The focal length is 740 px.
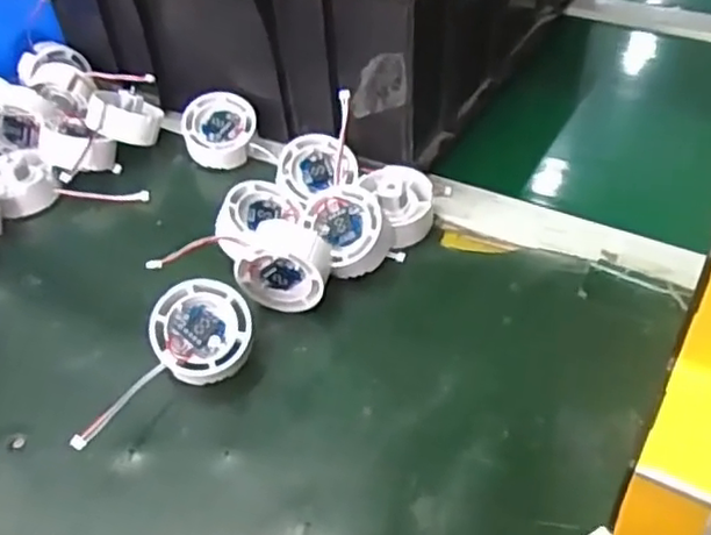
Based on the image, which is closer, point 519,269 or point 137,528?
point 137,528

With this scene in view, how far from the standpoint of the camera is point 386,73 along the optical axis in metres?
0.484

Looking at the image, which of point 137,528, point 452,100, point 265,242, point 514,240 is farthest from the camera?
point 452,100

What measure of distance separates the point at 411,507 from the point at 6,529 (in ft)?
0.639

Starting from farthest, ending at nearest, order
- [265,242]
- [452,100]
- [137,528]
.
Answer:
1. [452,100]
2. [265,242]
3. [137,528]

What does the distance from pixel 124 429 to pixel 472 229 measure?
254 millimetres

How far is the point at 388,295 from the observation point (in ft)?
1.506

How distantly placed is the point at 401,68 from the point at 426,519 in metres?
0.281

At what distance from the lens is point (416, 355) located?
420mm

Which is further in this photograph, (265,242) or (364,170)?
(364,170)

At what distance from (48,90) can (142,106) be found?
0.080m

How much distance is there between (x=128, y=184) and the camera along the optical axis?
583 millimetres

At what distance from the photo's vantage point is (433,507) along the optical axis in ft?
1.149

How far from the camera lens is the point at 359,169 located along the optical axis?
516 mm

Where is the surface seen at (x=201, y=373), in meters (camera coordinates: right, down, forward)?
(-0.084, 0.058, 0.403)

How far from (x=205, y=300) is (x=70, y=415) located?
0.325 ft

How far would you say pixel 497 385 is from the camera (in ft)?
1.302

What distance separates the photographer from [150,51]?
57.9cm

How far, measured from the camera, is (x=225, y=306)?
424 mm

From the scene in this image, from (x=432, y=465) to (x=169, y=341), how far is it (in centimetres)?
15.6

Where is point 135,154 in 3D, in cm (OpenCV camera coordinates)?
(-17.4, -8.9, 58.2)

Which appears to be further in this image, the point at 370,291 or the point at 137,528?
the point at 370,291

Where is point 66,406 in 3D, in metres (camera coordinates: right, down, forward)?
(-0.163, 0.079, 0.418)
